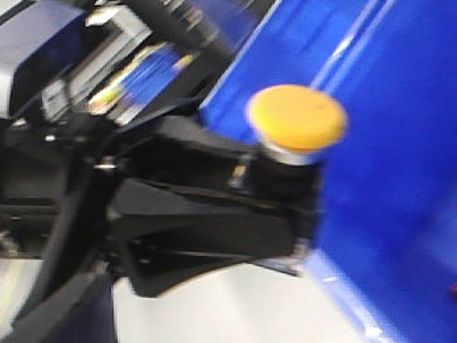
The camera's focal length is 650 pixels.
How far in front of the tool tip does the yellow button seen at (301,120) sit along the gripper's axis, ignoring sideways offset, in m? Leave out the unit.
0.137
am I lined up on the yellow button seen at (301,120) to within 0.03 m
Yes
